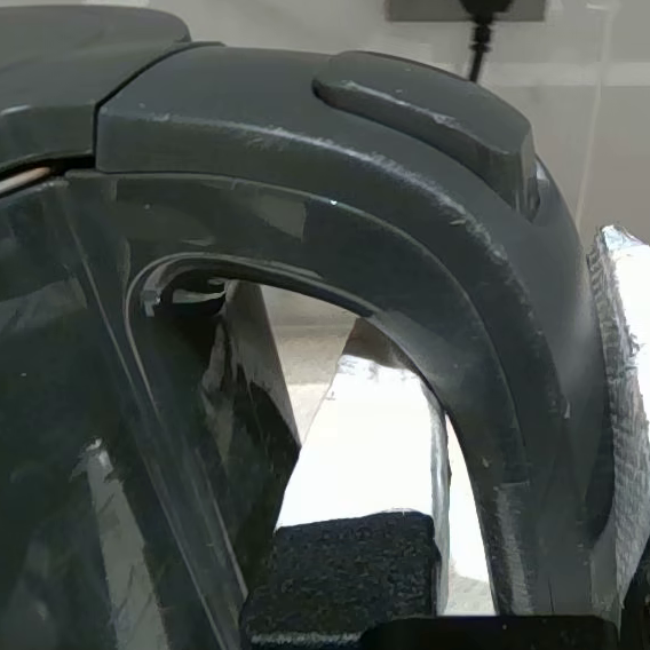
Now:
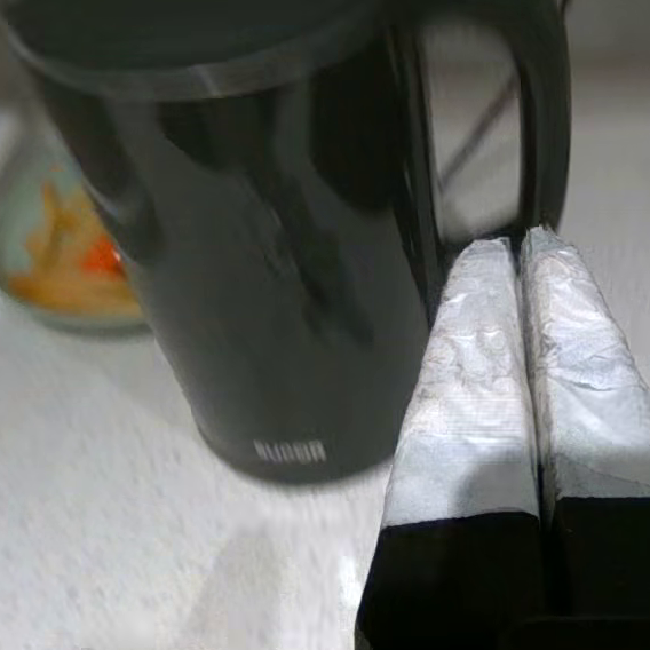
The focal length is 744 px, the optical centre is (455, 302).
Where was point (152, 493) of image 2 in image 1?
out of view
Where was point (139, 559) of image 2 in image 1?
out of view
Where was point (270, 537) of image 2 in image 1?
out of view
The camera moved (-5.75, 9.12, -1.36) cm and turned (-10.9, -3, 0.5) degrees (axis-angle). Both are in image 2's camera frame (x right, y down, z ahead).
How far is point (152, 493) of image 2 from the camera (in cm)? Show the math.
In image 1: out of view, so can't triangulate
Depth by eye ≈ 38.4 cm
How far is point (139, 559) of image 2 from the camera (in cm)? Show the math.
In image 1: out of view, so can't triangulate
Depth by eye ≈ 36.2 cm
